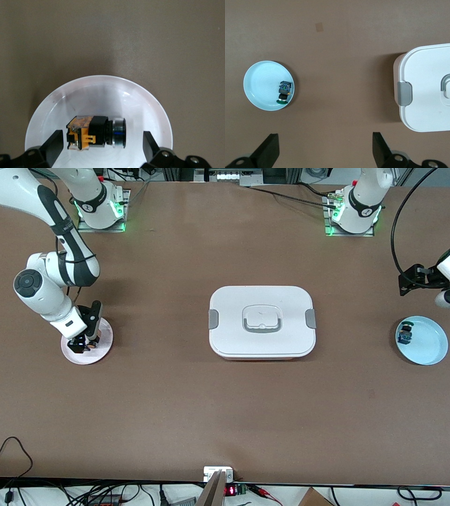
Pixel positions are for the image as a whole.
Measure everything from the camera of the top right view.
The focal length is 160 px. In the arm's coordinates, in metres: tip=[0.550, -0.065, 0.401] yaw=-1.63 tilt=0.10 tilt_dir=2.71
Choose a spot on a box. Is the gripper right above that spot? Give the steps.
Box: pixel (433, 88)
Spot straight below the gripper: (338, 72)
Error right in the picture: about 0.254 m
Error up in the picture: about -0.020 m
Picture right, in the arm's axes = (cos(yaw), sin(yaw)) = (cos(-1.63), sin(-1.63)) = (-0.059, -0.998)
Picture up, in the arm's axes = (-sin(yaw), cos(yaw)) = (0.998, -0.059)
Move = error right * picture right + error up * picture up = 0.254 * (-0.059, -0.998) + (-0.020) * (0.998, -0.059) = (-0.035, -0.252) m
Target = tip + move = (0.550, -0.065) + (-0.035, -0.252) = (0.515, -0.317) m
Length of the move = sqrt((-0.035)^2 + (-0.252)^2) = 0.254 m
Lined up (within 0.02 m)? 0.254 >= 0.02, so no
